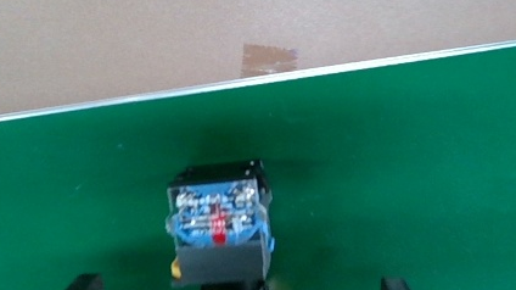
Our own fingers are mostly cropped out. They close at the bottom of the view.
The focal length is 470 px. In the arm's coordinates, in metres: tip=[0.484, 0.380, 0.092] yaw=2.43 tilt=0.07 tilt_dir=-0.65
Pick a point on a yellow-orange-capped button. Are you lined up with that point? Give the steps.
Yellow-orange-capped button: at (222, 232)
Where the gripper would land: (245, 289)
Error right in the image: about -0.006 m
Error up in the image: about 0.024 m
Image right, in the arm's axes = (cos(yaw), sin(yaw)) = (cos(2.43), sin(2.43)) = (-0.757, 0.653)
Image up, in the arm's axes = (-sin(yaw), cos(yaw)) = (-0.653, -0.757)
Move = error right * image right + error up * image up = -0.006 * (-0.757, 0.653) + 0.024 * (-0.653, -0.757) = (-0.011, -0.022) m
New position = tip + move = (0.484, 0.380) + (-0.011, -0.022) = (0.473, 0.358) m
Distance to move = sqrt((-0.011)^2 + (-0.022)^2) = 0.025 m
Lined up (within 0.02 m)? 0.025 >= 0.02, so no
